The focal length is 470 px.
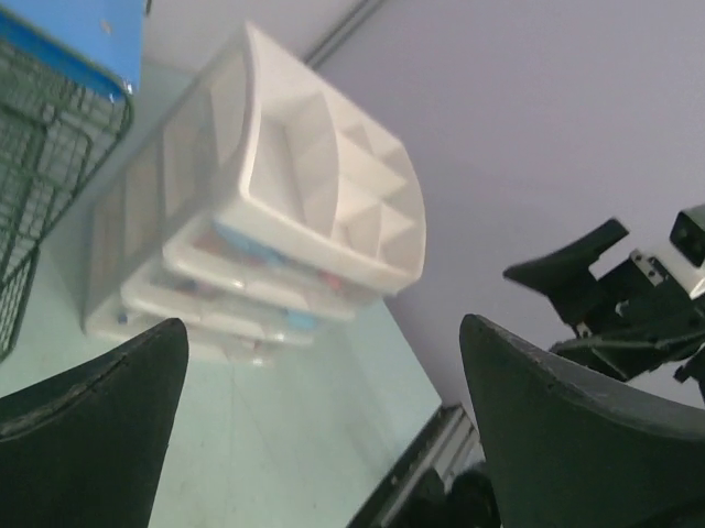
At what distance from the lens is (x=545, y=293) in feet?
1.604

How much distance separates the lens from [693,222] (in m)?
0.420

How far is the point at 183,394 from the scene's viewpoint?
467mm

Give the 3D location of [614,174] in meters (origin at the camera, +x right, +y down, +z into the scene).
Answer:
(0.406, -0.140, 0.758)

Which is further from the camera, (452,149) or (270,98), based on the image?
(452,149)

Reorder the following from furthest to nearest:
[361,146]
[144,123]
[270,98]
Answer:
[144,123] → [361,146] → [270,98]

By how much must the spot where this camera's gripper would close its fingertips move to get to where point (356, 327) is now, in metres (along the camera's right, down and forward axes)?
(0.015, 0.086, 0.631)

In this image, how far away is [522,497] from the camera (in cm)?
10.3

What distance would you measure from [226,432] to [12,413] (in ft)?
1.465

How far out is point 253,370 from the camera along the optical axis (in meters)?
0.558

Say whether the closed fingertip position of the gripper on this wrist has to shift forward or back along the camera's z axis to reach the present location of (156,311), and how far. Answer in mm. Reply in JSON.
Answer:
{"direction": "forward", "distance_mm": 260}

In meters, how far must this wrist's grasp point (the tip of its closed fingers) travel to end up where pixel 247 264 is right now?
0.260

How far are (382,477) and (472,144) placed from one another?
1.854 ft

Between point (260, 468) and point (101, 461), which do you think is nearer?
point (101, 461)

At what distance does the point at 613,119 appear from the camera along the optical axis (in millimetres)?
749

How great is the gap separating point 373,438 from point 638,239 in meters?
0.509

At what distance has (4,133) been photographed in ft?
1.496

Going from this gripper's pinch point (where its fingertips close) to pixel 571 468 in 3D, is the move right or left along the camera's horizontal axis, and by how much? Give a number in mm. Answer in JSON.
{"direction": "right", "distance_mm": 47}

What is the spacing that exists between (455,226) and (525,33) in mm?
334

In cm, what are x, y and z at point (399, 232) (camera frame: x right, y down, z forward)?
(4.7, -3.2, 48.7)

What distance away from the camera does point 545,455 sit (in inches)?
3.61

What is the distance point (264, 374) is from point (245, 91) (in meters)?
0.343

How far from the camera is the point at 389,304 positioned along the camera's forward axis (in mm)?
946

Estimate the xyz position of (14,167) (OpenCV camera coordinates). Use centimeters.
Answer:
(-32.5, -9.3, 43.5)

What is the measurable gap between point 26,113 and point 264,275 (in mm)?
332

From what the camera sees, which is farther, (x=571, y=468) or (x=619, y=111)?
(x=619, y=111)

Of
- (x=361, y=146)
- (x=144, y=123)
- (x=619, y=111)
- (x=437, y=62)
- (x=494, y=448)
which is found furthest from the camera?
(x=437, y=62)
